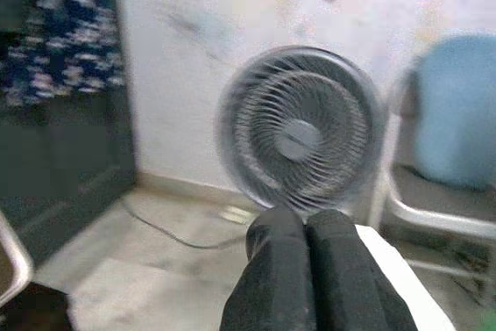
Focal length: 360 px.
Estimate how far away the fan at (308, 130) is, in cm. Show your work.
Actual size: about 24.4 cm
Edge pixels: (220, 116), (381, 142)
Size in pixels = sqrt((381 - 220)^2 + (142 - 116)^2) = 163 px
Depth = focal length * actual size / size in pixels = 360 * 24.4 / 163 = 53.9 cm
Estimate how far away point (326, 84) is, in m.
0.515
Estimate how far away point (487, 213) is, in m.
0.943
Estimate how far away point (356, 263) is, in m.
0.067
